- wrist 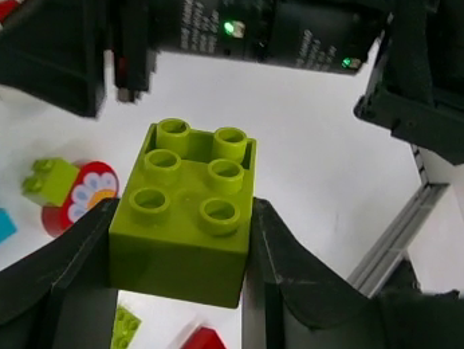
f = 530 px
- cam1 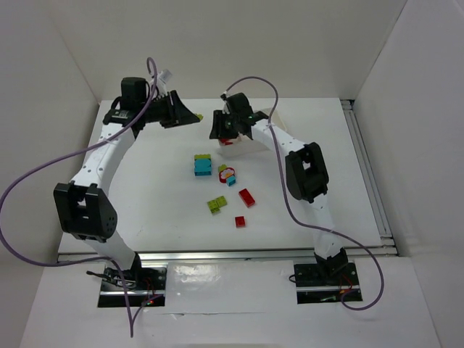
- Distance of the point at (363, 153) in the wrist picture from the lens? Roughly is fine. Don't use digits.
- Seventy-two centimetres
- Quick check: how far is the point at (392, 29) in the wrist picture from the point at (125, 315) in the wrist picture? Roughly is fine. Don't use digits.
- Thirty centimetres
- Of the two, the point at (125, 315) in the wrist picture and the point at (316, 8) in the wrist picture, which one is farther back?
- The point at (125, 315) in the wrist picture
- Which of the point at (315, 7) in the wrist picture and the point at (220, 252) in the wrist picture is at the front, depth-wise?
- The point at (220, 252) in the wrist picture
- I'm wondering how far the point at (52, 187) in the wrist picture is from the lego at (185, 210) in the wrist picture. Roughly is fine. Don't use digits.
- Twenty-seven centimetres
